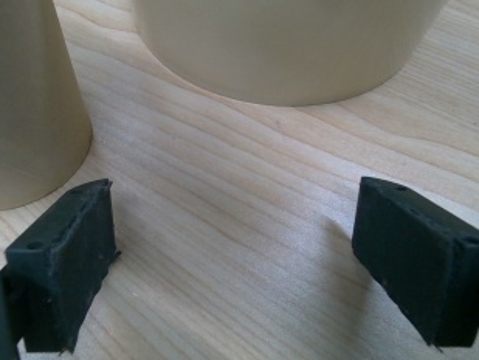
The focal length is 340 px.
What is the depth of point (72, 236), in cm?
6.6
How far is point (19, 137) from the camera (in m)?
0.087
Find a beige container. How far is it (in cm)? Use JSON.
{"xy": [284, 45], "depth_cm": 10.8}
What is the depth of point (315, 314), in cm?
9.4
